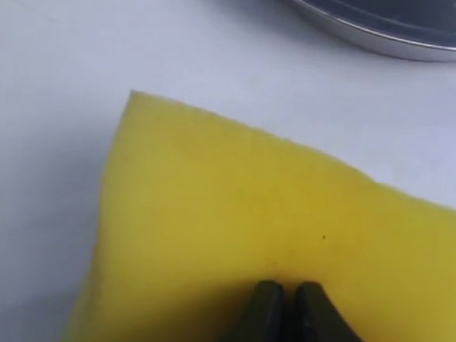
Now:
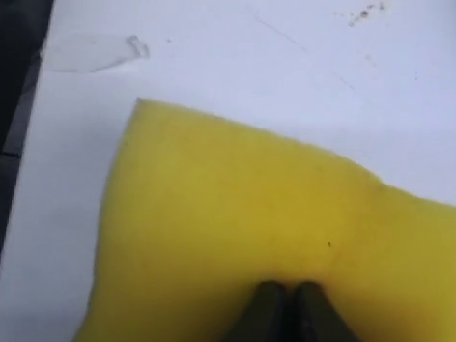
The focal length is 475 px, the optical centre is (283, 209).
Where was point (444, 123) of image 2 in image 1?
[103, 20]
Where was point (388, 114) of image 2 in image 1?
[45, 23]
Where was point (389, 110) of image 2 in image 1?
[46, 19]
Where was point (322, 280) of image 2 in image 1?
moved
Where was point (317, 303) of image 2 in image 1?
on the gripper
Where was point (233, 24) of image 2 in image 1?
out of view
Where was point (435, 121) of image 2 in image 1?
[93, 20]
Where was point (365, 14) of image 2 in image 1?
out of view
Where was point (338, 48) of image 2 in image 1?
out of view
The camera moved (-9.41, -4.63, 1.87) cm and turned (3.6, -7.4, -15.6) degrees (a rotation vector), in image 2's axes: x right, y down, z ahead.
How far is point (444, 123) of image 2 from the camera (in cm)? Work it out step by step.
In image 1: (103, 20)
Lens distortion: small
Corrected for the turn = (103, 20) rotated by (-3.6, 7.4, 15.6) degrees = (222, 28)
Shift in x = 222 − 444 = -222 px
Pixels from centre = 222 − 283 = -61 px
Depth = (focal length × move right − pixels from centre × move ahead) / shift = (475 × (-9.41) − (-61) × 1.87) / (-222) = (-4469.75 − (-114.07)) / (-222) = -4355.68 / (-222) = 19.6 cm
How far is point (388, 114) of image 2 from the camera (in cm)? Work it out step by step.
In image 1: (45, 23)
Lens distortion: small
Corrected for the turn = (45, 23) rotated by (-3.6, 7.4, 15.6) degrees = (171, 19)
Shift in x = 171 − 388 = -217 px
Pixels from centre = 171 − 283 = -112 px
Depth = (focal length × move right − pixels from centre × move ahead) / shift = (475 × (-9.41) − (-112) × 1.87) / (-217) = (-4469.75 − (-209.44)) / (-217) = -4260.31 / (-217) = 19.6 cm
